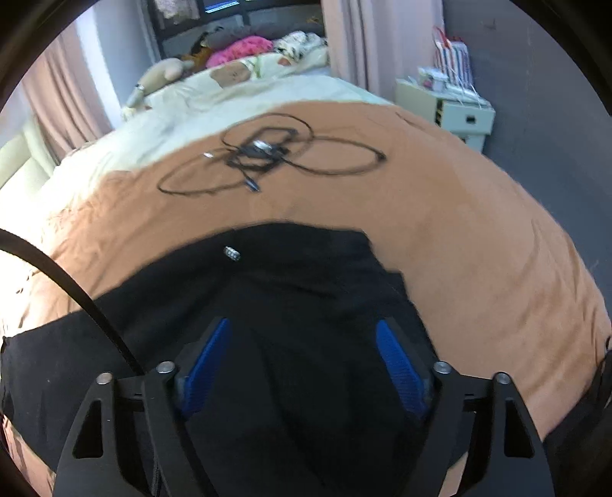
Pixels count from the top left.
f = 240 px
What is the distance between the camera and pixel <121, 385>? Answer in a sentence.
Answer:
The distance between the lens and pixel <121, 385> is 5.6 centimetres.
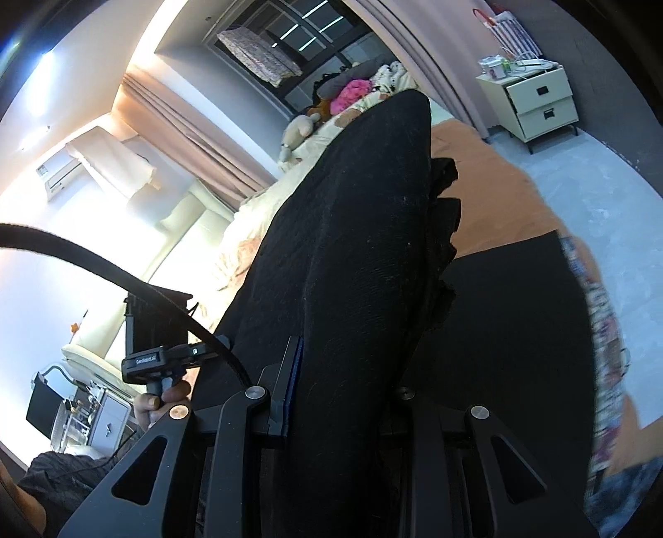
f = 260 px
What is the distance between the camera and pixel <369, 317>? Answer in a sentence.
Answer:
The distance between the lens and pixel <369, 317> is 7.7 centimetres.
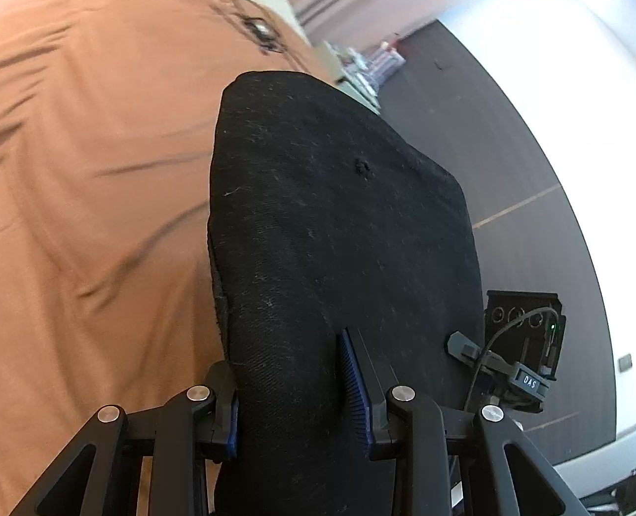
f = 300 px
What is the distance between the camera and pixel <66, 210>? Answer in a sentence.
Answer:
The distance between the lens and pixel <66, 210> is 15.8 centimetres.
